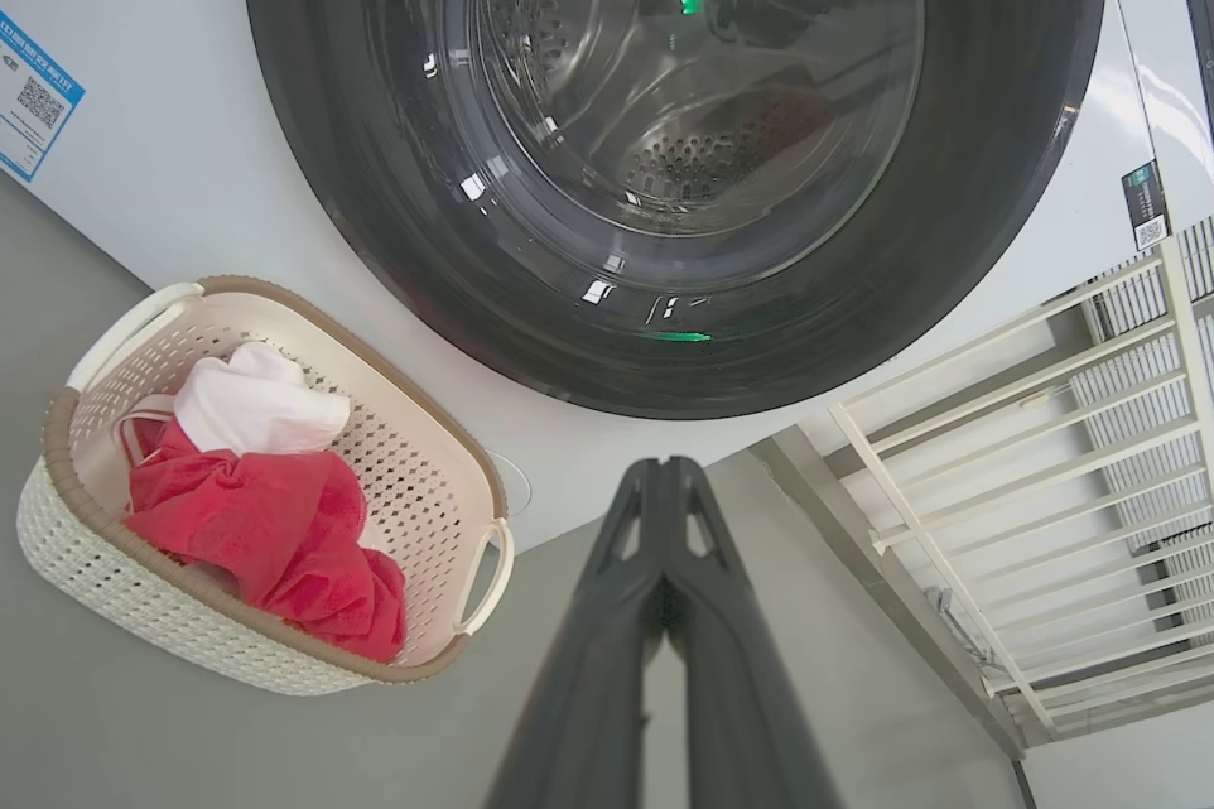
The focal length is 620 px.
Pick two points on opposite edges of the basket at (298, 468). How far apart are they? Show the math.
Actual span ≈ 24.5 cm
Opposite edges: (175, 653), (375, 353)
Apparent span = √((375 - 175)² + (653 - 353)²) = 361 px
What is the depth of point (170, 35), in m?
0.401
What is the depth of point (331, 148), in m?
0.416
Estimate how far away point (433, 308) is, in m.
0.459
